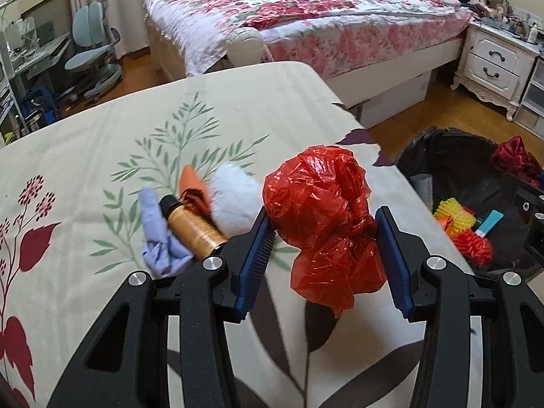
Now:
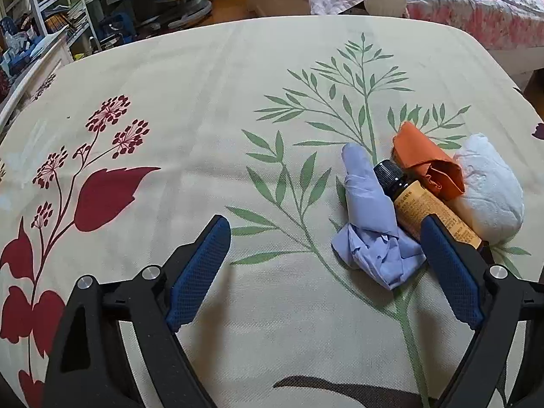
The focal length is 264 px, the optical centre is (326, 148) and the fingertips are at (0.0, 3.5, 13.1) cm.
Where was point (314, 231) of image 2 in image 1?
[135, 247]
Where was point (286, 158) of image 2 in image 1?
[123, 204]
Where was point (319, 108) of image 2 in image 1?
[148, 165]
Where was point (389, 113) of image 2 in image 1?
[193, 158]
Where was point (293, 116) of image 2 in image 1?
[132, 175]
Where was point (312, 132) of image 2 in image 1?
[140, 183]
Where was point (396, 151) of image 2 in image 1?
[180, 187]
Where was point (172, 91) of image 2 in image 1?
[67, 168]
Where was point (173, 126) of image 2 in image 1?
[67, 193]
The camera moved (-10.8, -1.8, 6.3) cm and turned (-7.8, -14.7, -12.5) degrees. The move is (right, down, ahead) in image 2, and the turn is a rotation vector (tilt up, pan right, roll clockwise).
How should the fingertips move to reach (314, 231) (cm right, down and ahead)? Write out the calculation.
In image 1: (135, 247)
Lens distortion: too large to triangulate
Estimated depth ≈ 13.1 cm
Right of the camera = (x − centre x) × depth / focal length = (314 − 326) × 13.1 / 264 = -0.6 cm
Down from the camera = (y − centre y) × depth / focal length = (231 − 148) × 13.1 / 264 = 4.1 cm
From the fingertips = (right, down, depth) − fingertips = (-0.6, 4.1, 13.1) − (0.0, 3.5, 13.1) = (-0.6, 0.6, 0.0) cm
Between the fingers? yes
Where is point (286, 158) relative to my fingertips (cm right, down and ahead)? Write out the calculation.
In image 1: (123, 204)
Lens distortion: too large to triangulate
Estimated depth ≈ 16.1 cm
Right of the camera = (x − centre x) × depth / focal length = (286 − 326) × 16.1 / 264 = -2.4 cm
Down from the camera = (y − centre y) × depth / focal length = (158 − 148) × 16.1 / 264 = 0.6 cm
From the fingertips = (right, down, depth) − fingertips = (-2.4, 0.6, 16.1) − (0.0, 3.5, 13.1) = (-2.4, -2.9, 3.0) cm
Between the fingers? no
